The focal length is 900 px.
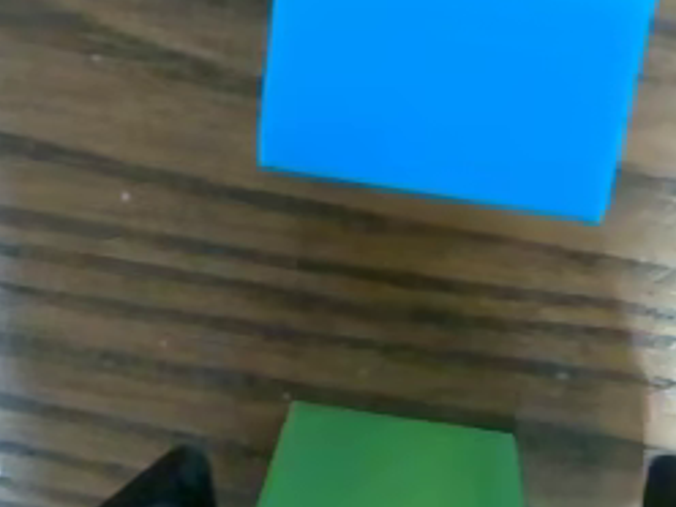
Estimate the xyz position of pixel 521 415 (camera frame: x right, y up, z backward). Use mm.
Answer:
(21, -18, -100)

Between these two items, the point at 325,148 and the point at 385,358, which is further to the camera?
the point at 385,358

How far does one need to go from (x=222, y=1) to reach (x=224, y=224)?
23 mm

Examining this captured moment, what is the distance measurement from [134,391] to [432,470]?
35mm

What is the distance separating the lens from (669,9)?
0.084 meters

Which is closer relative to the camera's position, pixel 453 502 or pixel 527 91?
pixel 527 91

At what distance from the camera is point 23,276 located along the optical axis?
100mm

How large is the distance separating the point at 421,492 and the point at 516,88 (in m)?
0.043

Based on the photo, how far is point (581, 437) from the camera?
0.329 ft

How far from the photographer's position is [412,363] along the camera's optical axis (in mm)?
99

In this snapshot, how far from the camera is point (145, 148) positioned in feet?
0.308

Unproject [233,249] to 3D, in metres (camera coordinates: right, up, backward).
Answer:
(-0.011, 0.000, -0.097)

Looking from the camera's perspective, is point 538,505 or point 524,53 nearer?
point 524,53

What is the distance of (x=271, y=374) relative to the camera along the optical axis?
0.101m

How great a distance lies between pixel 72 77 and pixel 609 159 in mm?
56

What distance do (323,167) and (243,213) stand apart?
3.1 cm

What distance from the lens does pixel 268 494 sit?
85 millimetres

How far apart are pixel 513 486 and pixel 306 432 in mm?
22

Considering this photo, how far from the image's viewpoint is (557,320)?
9.6 cm

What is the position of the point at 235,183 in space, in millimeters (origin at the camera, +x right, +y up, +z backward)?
(-10, 7, -94)

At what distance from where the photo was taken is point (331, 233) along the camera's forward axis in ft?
0.312
